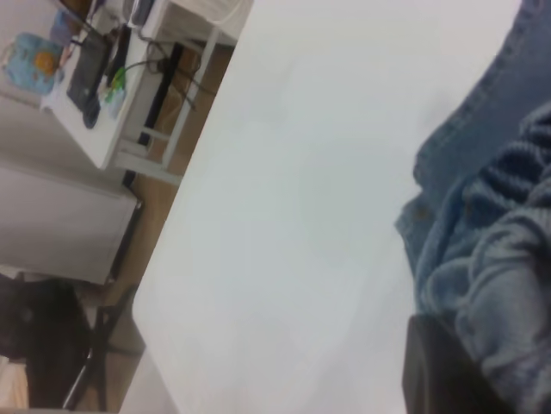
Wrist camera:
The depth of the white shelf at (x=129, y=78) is 1638mm.
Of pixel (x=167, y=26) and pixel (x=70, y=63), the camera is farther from pixel (x=70, y=63).
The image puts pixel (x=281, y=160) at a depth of 592mm.
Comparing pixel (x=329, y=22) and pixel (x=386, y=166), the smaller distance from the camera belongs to pixel (x=386, y=166).
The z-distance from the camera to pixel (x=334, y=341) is 454mm.
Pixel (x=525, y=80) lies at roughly 364mm from the camera.
